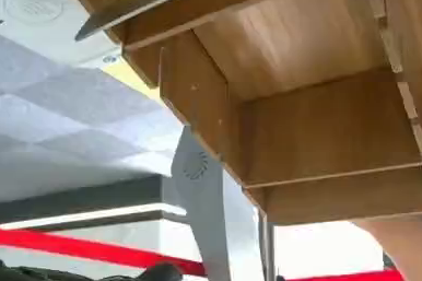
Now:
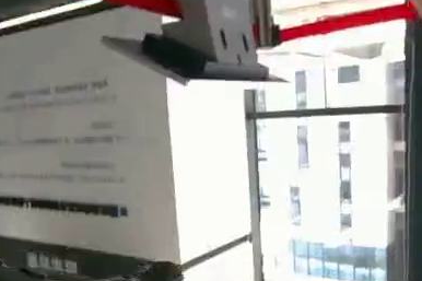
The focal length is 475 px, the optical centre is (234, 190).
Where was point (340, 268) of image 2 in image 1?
out of view
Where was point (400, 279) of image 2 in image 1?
out of view
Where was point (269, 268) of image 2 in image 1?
out of view
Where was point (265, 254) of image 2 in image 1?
out of view
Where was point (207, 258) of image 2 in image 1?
out of view
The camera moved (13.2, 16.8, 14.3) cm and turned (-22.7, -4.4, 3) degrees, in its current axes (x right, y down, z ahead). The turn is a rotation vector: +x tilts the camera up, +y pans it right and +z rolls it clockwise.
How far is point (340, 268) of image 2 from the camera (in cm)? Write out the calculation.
Match in image 1: out of view, so can't triangulate
Depth ~ 390.7 cm
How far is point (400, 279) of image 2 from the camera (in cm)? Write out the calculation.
Match in image 1: out of view, so can't triangulate
Depth ~ 364.6 cm
